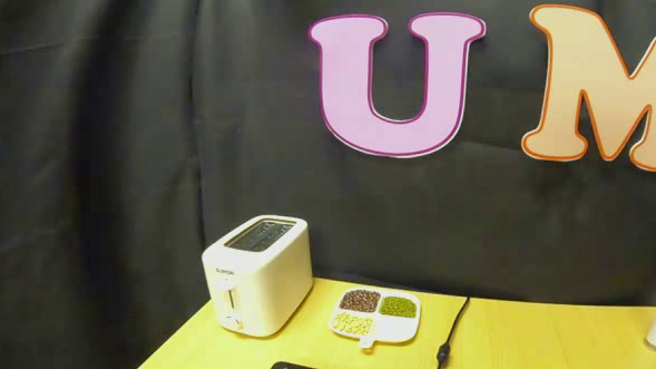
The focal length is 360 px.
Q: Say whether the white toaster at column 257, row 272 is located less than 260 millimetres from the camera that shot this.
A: no
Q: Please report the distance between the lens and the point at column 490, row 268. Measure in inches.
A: 22.8 inches
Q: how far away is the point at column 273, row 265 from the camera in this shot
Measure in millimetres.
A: 508 millimetres
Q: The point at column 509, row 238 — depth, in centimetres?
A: 55.4 centimetres
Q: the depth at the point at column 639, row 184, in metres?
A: 0.440 metres
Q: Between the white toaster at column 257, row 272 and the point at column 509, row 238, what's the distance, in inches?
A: 16.7 inches
